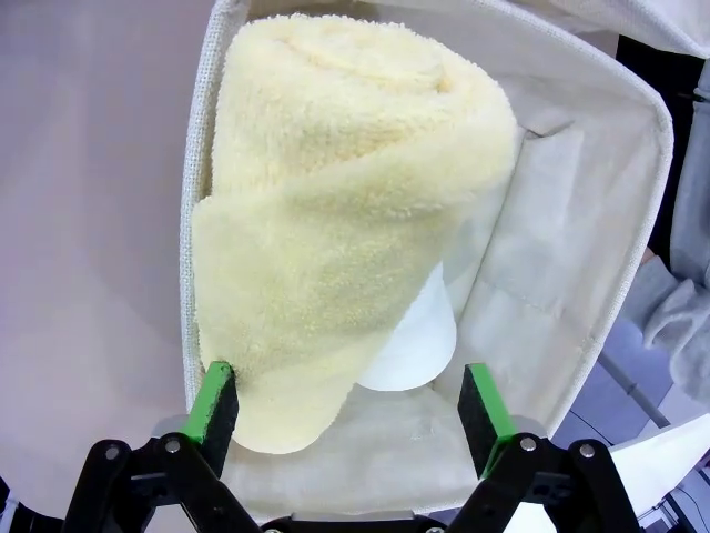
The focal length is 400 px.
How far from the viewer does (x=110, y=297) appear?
25.1 centimetres

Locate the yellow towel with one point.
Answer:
[332,200]

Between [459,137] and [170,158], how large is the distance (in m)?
0.199

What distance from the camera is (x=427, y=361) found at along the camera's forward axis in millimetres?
248

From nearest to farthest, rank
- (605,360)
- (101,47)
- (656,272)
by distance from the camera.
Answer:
(101,47) → (656,272) → (605,360)

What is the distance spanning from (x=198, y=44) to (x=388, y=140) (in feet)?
0.601

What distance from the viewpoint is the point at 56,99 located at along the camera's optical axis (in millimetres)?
183

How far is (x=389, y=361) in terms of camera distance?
238 mm

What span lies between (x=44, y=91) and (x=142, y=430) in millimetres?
287

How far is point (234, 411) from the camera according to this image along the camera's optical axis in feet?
0.414

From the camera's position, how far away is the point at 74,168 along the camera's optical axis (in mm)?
206

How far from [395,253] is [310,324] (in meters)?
0.032

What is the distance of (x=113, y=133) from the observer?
205 mm

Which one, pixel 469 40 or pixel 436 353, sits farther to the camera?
pixel 436 353

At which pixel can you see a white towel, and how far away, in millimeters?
(413, 345), 238 millimeters

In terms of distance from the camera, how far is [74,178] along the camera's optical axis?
0.209 meters

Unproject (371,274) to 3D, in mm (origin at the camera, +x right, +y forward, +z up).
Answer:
(4, 100, 0)

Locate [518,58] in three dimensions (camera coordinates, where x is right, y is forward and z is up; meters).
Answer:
(0.079, 0.165, 0.105)
